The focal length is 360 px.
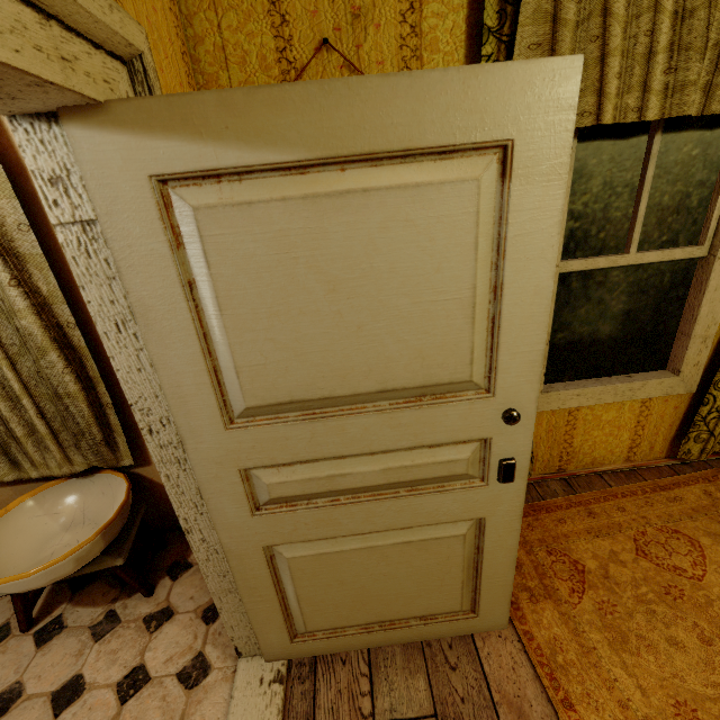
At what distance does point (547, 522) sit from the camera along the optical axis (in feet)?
7.06

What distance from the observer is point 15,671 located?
67.5 inches

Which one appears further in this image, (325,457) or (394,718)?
(394,718)

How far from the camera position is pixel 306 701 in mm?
1508

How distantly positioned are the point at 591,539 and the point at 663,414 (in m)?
0.96

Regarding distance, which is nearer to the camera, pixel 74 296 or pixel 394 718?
pixel 394 718

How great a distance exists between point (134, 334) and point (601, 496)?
2676 millimetres

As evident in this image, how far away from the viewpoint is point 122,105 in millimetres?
747

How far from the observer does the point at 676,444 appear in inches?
95.3

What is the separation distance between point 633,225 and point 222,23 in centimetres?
207

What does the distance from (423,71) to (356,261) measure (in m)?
0.42

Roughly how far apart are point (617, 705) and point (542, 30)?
2549 millimetres

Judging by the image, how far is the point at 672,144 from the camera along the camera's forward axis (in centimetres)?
173

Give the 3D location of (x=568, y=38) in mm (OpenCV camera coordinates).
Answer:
(760, -1169, 1311)

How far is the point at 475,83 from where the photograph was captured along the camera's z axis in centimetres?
78

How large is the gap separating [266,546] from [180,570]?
1199 millimetres

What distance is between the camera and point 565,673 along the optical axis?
1499mm

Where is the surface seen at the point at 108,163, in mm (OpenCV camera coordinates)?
(-550, -429, 788)

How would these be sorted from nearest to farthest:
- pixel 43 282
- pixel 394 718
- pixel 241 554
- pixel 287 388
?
1. pixel 287 388
2. pixel 241 554
3. pixel 394 718
4. pixel 43 282

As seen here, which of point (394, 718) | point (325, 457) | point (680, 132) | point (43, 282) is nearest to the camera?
point (325, 457)

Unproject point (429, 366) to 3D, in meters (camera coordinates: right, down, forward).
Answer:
(0.20, 0.02, 1.05)

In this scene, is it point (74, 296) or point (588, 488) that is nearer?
point (74, 296)

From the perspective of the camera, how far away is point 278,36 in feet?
4.54
